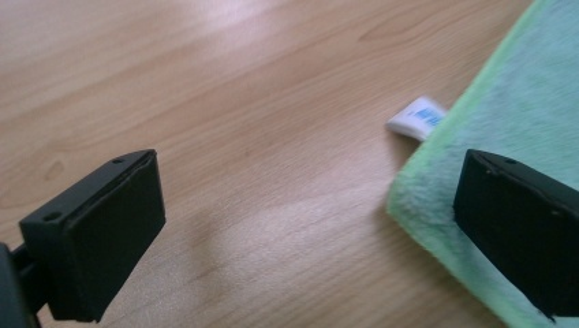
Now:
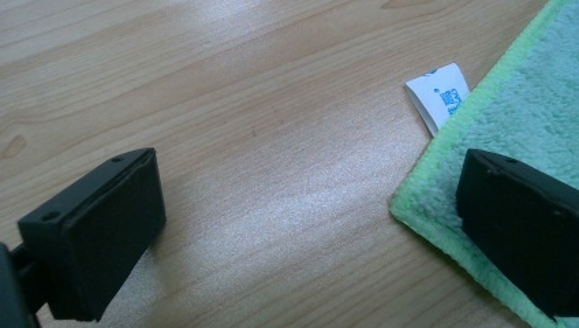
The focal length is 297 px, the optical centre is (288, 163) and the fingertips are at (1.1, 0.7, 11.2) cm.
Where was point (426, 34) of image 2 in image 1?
[396, 63]
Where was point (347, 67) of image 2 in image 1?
[327, 94]
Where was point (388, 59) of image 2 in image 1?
[362, 86]
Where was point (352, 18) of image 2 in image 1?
[333, 50]
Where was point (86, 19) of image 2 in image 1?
[110, 62]
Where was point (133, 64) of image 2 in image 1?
[147, 99]
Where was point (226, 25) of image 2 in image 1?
[224, 62]
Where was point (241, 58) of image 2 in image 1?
[237, 89]
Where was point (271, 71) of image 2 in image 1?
[262, 100]
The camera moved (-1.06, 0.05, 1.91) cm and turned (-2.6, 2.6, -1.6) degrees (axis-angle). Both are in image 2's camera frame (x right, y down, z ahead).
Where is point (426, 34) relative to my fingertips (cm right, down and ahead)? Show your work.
Same point in image 1: (396, 63)
Lens distortion: small
Corrected for the turn = (396, 63) rotated by (2.6, -2.6, 1.6) degrees = (385, 52)
Parallax in x = 385 − 426 = -41 px
Pixels from centre = 385 − 288 = 97 px
Depth = (focal length × move right − pixels from centre × move ahead) / parallax = (297 × (-1.06) − 97 × 1.91) / (-41) = (-314.82 − 185.27) / (-41) = -500.09 / (-41) = 12.2 cm
Right of the camera = (x − centre x) × depth / focal length = (426 − 288) × 12.2 / 297 = 5.7 cm
Down from the camera = (y − centre y) × depth / focal length = (34 − 163) × 12.2 / 297 = -5.3 cm
Offset = (right, down, depth) − fingertips = (5.7, -5.3, 12.2) − (1.1, 0.7, 11.2) = (4.6, -6.0, 1.0) cm
If I closed now, would that point be between the fingertips? no
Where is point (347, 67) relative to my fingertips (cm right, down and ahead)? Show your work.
Same point in image 1: (327, 94)
Lens distortion: small
Corrected for the turn = (327, 94) rotated by (2.6, -2.6, 1.6) degrees = (316, 81)
Parallax in x = 316 − 347 = -31 px
Pixels from centre = 316 − 288 = 28 px
Depth = (focal length × move right − pixels from centre × move ahead) / parallax = (297 × (-1.06) − 28 × 1.91) / (-31) = (-314.82 − 53.48) / (-31) = -368.3 / (-31) = 11.9 cm
Right of the camera = (x − centre x) × depth / focal length = (347 − 288) × 11.9 / 297 = 2.4 cm
Down from the camera = (y − centre y) × depth / focal length = (67 − 163) × 11.9 / 297 = -3.8 cm
Offset = (right, down, depth) − fingertips = (2.4, -3.8, 11.9) − (1.1, 0.7, 11.2) = (1.3, -4.5, 0.7) cm
If I closed now, would that point be between the fingertips? no
